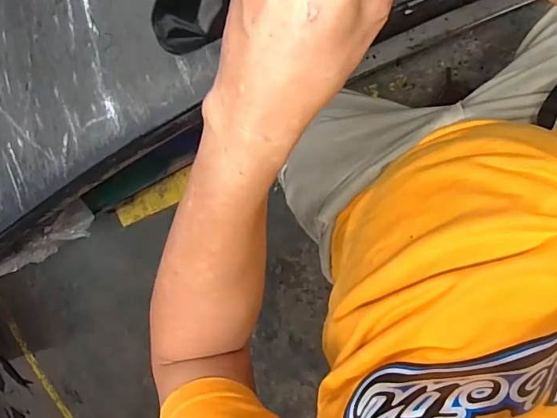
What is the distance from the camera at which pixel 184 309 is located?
323 mm

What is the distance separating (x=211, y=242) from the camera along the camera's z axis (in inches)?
11.14

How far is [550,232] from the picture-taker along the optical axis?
0.271 m

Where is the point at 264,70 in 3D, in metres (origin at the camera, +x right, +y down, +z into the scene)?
(-0.008, -0.061, 0.215)

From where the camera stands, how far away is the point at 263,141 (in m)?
0.234

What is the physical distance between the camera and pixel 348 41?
210mm

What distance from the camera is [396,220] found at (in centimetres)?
35.0

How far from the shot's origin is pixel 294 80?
214 mm

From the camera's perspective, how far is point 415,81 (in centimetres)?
114.6

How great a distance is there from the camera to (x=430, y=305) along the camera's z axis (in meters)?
0.297
